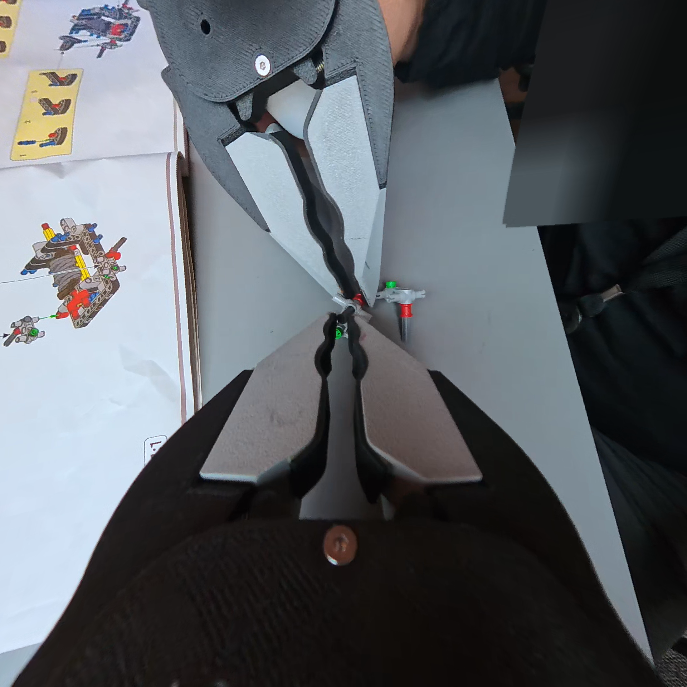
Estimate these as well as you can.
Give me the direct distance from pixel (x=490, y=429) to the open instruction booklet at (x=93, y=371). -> 7.6 inches.
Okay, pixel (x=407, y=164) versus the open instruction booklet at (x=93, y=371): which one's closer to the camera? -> The open instruction booklet at (x=93, y=371).
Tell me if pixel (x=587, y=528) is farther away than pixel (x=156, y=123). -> No.
